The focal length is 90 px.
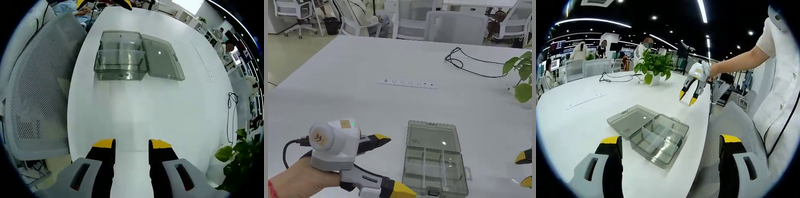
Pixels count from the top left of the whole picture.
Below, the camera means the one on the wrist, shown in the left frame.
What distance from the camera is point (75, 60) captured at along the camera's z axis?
22.2 centimetres

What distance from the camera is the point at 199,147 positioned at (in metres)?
0.20

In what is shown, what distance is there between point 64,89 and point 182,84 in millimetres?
344

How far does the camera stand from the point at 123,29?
0.27m

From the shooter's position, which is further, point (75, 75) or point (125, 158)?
point (75, 75)

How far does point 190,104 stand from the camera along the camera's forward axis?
228 millimetres

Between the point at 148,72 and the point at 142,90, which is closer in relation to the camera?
the point at 148,72

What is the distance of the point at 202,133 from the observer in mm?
211

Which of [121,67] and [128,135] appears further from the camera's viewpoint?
[121,67]

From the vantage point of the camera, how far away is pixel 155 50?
0.739 ft

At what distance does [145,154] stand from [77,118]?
0.18 meters

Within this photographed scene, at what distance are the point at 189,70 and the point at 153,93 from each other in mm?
197

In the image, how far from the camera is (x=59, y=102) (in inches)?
6.17

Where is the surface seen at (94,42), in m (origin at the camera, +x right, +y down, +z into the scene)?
(-0.128, -0.201, 0.231)

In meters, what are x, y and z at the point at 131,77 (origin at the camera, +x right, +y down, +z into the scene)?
(-0.002, -0.053, 0.197)

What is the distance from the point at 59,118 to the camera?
0.15 metres

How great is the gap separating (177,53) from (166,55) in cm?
9.9

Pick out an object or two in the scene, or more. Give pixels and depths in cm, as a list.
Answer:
- box (120, 75): 18.0 cm
